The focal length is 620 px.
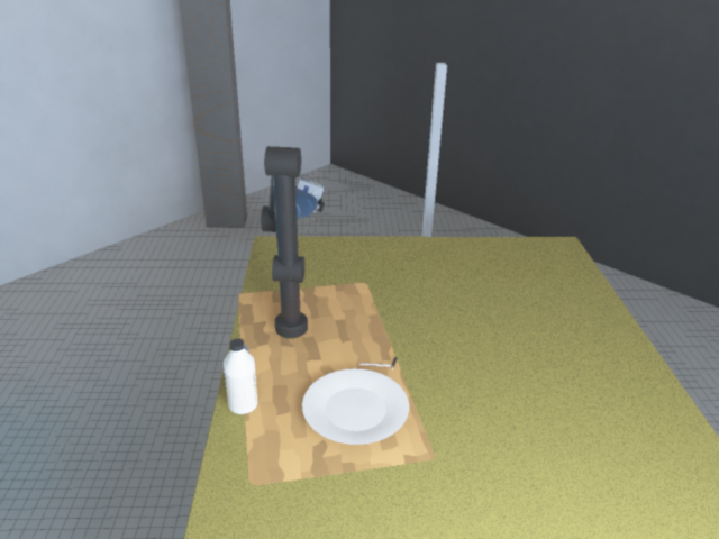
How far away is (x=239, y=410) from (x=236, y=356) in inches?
5.51

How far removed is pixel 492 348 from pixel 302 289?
0.574m

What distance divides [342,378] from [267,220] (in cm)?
42.7

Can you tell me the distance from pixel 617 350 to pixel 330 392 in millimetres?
753

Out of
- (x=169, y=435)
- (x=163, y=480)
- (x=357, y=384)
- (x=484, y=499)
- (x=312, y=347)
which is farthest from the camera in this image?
(x=169, y=435)

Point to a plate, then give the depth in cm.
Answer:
(355, 407), 138.8 cm

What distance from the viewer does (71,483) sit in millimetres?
2172

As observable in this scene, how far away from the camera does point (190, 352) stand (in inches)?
110.59

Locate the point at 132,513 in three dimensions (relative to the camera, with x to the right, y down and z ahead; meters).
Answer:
(-0.765, 0.821, 2.072)

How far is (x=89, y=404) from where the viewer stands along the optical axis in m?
2.507

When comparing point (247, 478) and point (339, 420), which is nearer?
point (247, 478)

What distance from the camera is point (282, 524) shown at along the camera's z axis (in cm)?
112.9

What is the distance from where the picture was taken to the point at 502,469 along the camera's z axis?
124.9 centimetres

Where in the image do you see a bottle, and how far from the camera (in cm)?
[239, 378], 131.7 cm

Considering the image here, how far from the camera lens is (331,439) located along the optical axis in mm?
1285

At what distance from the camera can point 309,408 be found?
136.7 cm

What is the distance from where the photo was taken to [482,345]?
1.598 metres

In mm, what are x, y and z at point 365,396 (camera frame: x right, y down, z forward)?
(14, 293, 1417)

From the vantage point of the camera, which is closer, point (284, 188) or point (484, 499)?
point (484, 499)
